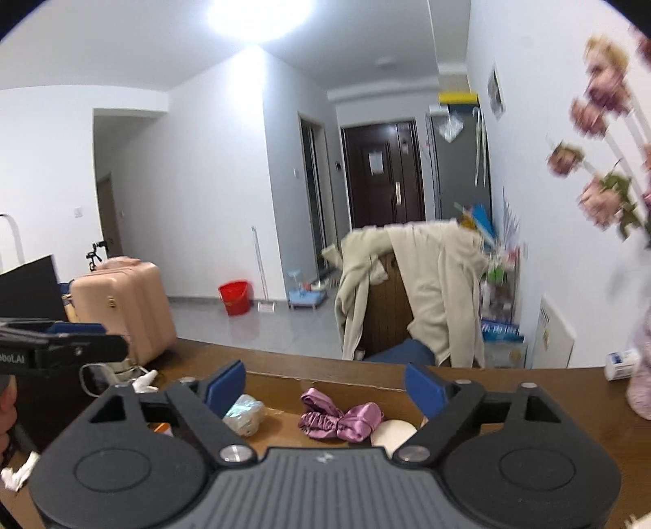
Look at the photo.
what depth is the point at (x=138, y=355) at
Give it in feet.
approximately 1.9 feet

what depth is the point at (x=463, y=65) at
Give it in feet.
approximately 7.8 feet

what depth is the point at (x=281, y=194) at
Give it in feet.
approximately 9.3 feet

